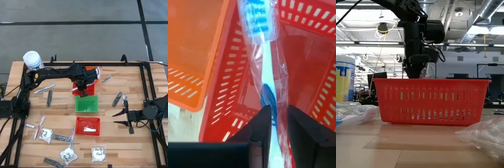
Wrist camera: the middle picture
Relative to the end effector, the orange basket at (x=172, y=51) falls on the left.
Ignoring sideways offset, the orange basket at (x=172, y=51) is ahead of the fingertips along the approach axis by 8.8 centimetres.
